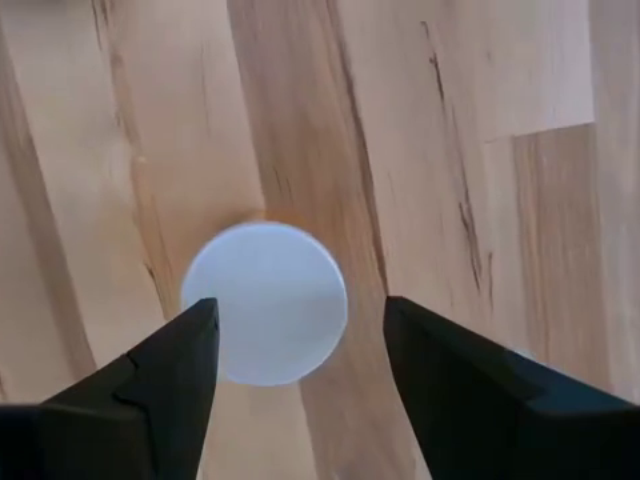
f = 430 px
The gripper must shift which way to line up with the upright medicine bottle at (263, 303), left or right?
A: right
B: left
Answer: B
